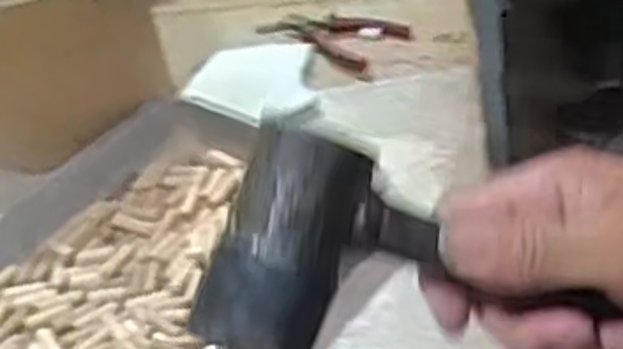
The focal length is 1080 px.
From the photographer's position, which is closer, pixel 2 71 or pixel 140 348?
pixel 140 348

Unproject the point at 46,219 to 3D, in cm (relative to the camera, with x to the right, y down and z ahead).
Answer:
(-24.2, 4.1, 102.3)

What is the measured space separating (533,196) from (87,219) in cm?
66.8

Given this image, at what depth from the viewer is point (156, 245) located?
3.221 ft

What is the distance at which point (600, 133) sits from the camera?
6.999 ft

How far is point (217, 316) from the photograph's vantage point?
37.3 centimetres

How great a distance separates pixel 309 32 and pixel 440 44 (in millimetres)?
151

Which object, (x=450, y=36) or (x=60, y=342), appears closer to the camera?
(x=60, y=342)

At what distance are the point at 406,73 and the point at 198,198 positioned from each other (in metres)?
0.28

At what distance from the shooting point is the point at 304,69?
117.4 centimetres

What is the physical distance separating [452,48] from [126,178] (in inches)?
14.77

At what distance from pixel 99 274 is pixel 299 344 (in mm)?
613

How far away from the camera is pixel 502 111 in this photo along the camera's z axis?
6.159 feet

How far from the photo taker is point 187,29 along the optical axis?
50.75 inches

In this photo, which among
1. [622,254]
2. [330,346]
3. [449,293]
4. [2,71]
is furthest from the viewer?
[2,71]

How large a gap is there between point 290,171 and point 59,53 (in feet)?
2.34

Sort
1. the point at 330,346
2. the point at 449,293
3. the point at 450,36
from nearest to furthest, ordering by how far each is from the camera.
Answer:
the point at 449,293, the point at 330,346, the point at 450,36

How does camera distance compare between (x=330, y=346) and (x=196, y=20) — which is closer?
(x=330, y=346)

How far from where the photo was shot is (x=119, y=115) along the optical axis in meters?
1.11

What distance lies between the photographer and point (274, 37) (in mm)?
1241

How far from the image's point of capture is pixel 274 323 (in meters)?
0.37

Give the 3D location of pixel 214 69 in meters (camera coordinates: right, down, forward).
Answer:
(-0.098, -0.108, 1.120)

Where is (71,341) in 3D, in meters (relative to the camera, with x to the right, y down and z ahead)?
(-0.195, 0.137, 0.908)
